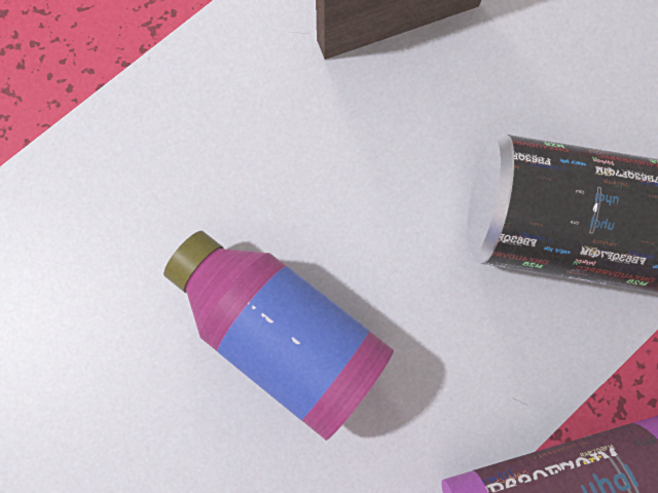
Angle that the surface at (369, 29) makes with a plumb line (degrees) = 0
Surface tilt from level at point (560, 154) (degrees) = 35
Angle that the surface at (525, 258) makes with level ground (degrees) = 67
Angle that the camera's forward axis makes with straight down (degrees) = 10
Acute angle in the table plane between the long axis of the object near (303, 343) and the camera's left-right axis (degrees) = 38
